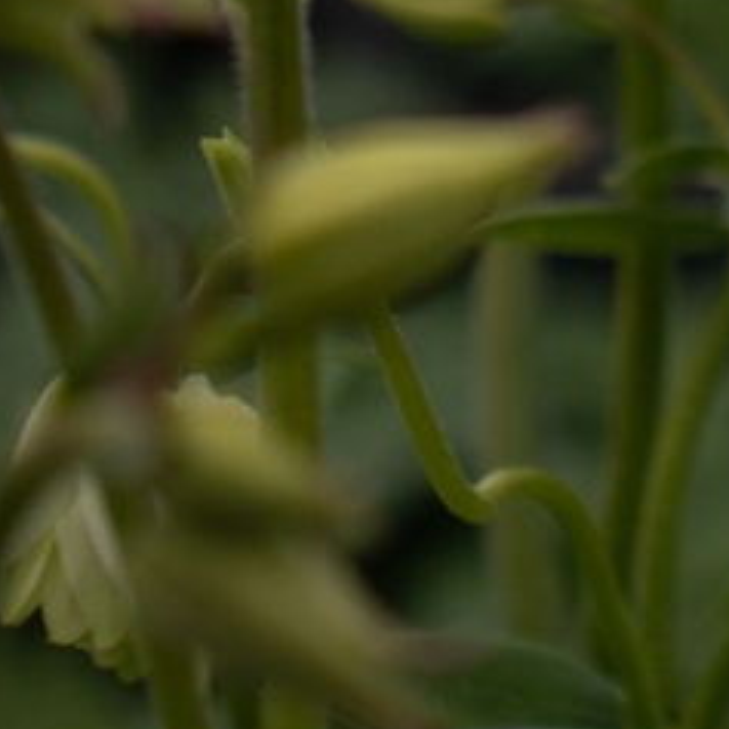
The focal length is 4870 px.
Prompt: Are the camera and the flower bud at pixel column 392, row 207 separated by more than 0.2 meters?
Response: Yep.

